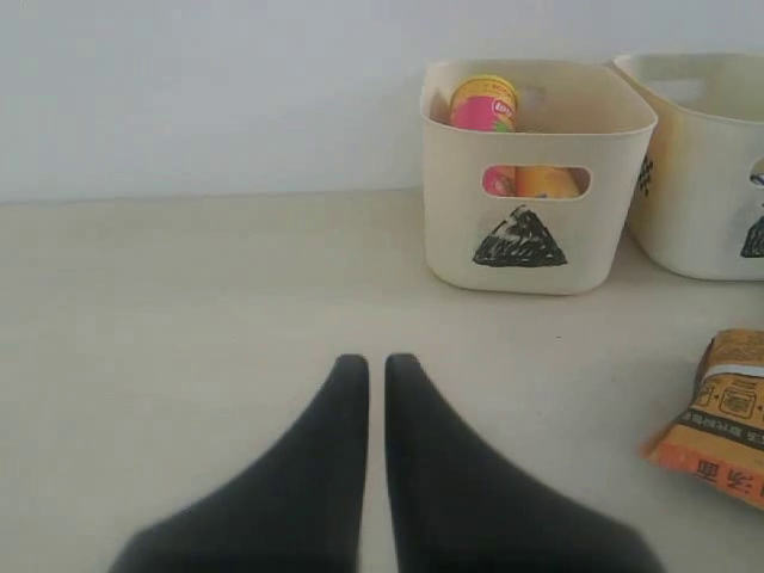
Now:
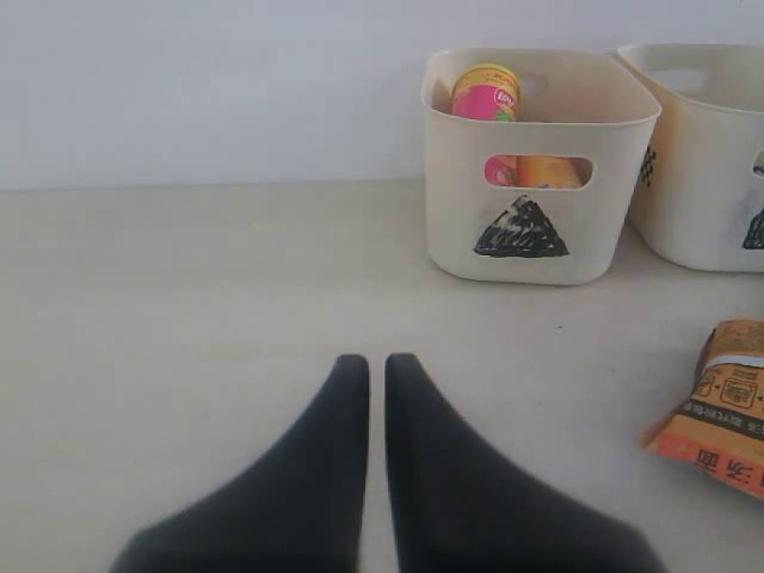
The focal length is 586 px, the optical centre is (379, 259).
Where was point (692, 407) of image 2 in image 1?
[692, 417]
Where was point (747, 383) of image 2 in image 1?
[747, 393]
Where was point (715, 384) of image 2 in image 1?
[714, 394]
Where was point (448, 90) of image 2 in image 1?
[446, 100]
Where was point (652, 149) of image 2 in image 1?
[649, 159]
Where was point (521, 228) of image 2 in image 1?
[519, 238]
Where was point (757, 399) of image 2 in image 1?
[756, 408]
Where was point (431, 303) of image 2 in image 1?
[430, 313]
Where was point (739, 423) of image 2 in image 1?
[739, 432]
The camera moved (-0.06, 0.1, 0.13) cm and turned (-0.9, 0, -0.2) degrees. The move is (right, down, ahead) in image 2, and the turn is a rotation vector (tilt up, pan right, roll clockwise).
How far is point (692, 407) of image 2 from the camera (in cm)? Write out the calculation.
In image 1: (692, 417)
Lens distortion: small
Corrected for the turn = (692, 417) rotated by (0.9, 0, 0.2) degrees = (690, 408)
Disparity in x = 690 - 692 = -2 px, too small to triangulate
Depth by eye ≈ 32.9 cm
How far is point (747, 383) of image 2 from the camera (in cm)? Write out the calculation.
In image 1: (747, 393)
Lens distortion: small
Corrected for the turn = (747, 393) rotated by (0.9, 0, 0.2) degrees = (745, 385)
Disparity in x = 745 - 747 = -2 px, too small to triangulate
Depth by eye ≈ 32.8 cm
